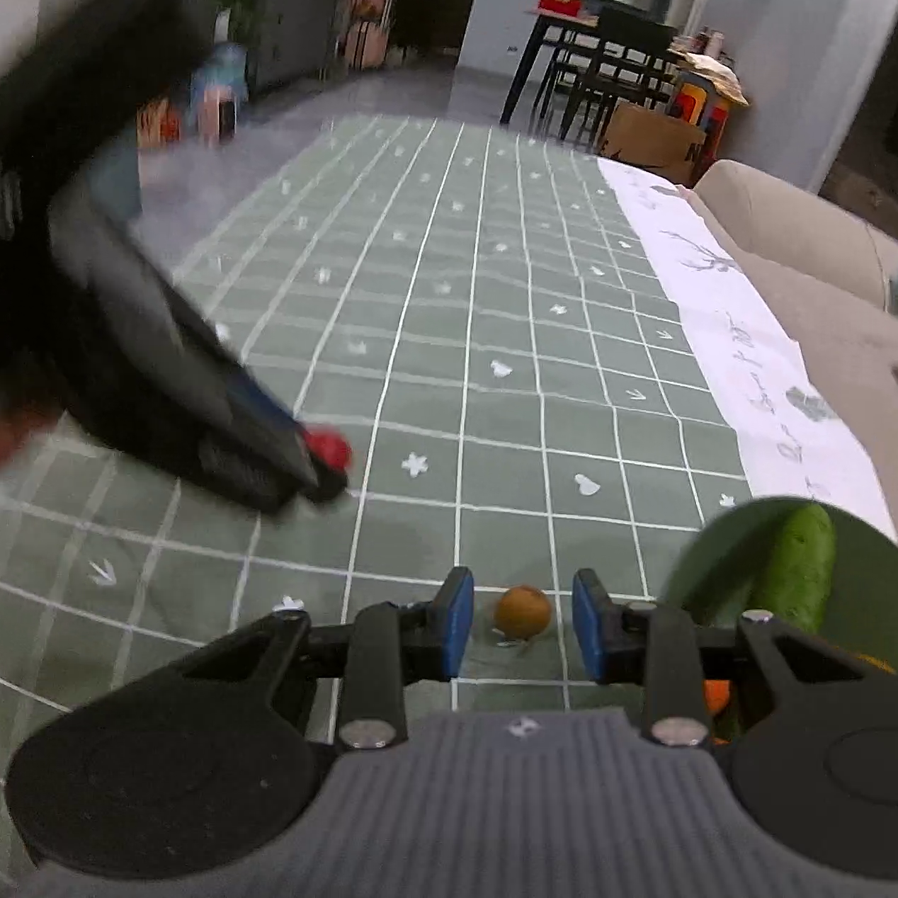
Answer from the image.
how wide is the small brown fruit, more than 3.7cm?
A. Yes
B. No
B
